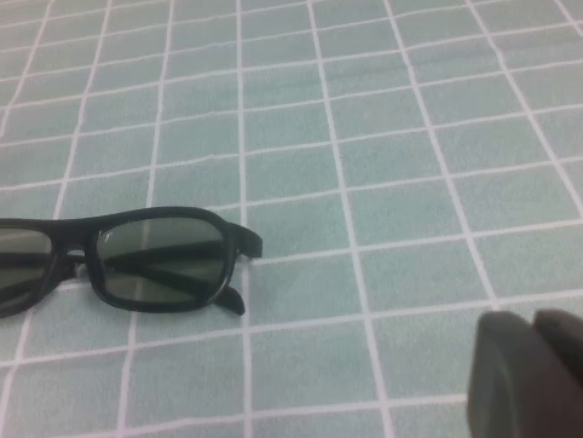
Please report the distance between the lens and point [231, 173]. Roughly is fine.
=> 38 centimetres
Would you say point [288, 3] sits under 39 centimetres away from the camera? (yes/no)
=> No
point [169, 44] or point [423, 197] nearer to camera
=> Point [423, 197]
